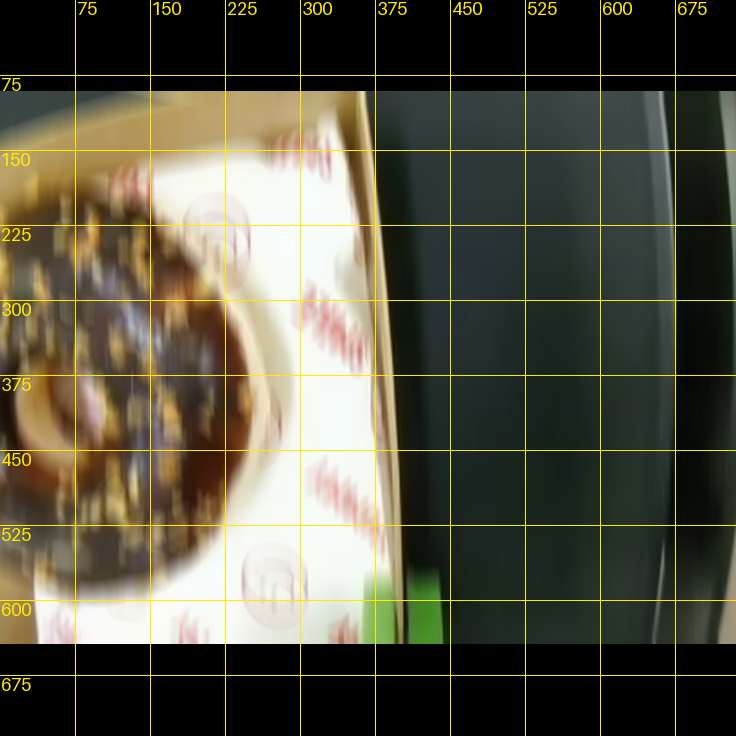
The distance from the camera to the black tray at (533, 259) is 14.6 centimeters.
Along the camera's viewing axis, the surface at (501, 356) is 15.0 centimeters out.
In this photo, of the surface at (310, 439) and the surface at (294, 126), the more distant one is the surface at (310, 439).
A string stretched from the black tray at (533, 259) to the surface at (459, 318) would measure 2.2 centimeters.
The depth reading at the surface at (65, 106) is 15.6 centimeters.
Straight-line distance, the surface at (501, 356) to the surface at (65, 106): 13.3 centimeters.
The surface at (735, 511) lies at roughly 13.7 centimeters from the camera.
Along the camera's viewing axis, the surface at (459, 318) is 15.1 centimeters out.
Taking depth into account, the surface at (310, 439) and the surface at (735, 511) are 10.5 centimeters apart.
